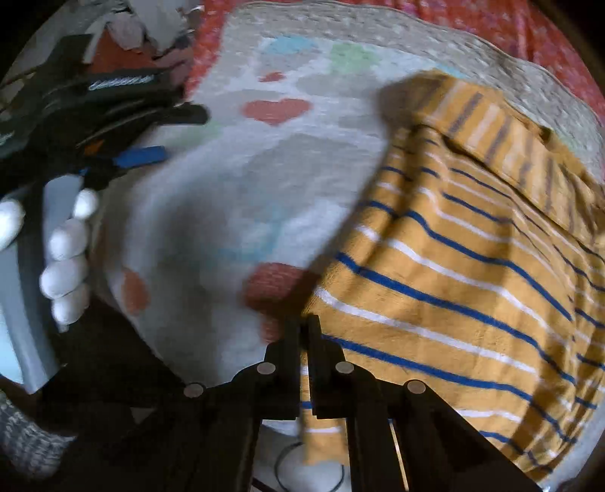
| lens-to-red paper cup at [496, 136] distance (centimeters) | not in the image |
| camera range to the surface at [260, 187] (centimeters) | 21 |
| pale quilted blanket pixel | [246, 182] |
